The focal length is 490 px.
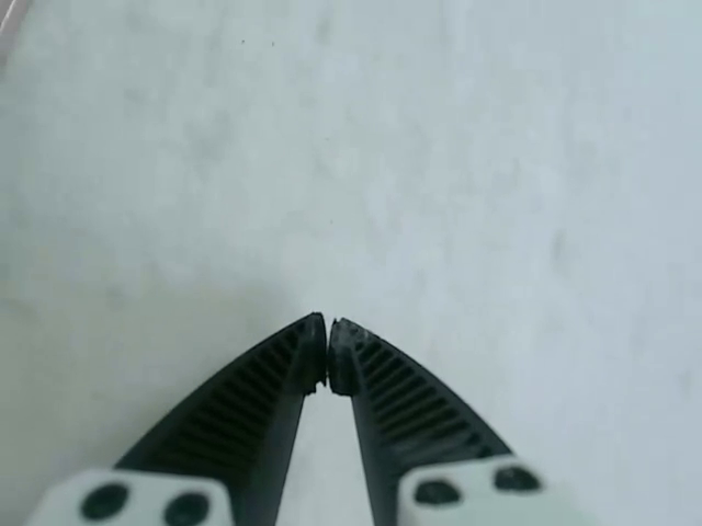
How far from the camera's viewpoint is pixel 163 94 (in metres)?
0.172

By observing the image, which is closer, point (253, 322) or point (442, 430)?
point (442, 430)

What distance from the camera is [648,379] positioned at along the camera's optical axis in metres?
0.202

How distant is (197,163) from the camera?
17.1cm

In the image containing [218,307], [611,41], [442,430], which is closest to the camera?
[442,430]

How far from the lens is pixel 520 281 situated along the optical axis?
19.1cm

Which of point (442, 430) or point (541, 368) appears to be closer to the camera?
point (442, 430)

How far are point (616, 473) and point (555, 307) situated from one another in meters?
0.070

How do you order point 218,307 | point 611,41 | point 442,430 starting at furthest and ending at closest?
1. point 611,41
2. point 218,307
3. point 442,430

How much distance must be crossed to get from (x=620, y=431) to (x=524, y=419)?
0.042m

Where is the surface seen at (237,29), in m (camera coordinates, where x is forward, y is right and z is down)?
(0.180, -0.045, -0.085)

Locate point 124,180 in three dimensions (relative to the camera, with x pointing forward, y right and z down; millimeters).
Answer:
(165, -79, -28)

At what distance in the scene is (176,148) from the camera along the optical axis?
6.70 inches

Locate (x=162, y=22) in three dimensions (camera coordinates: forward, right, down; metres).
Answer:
(0.174, -0.070, -0.085)

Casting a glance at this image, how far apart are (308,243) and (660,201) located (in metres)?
0.153

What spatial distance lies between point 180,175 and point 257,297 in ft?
0.161

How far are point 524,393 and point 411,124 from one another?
0.111m

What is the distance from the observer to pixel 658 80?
219 mm

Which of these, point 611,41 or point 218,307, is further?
point 611,41

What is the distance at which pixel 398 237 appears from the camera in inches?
7.18

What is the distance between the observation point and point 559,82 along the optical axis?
0.679 ft

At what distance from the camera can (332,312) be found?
0.578 ft

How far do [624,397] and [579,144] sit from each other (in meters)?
0.104
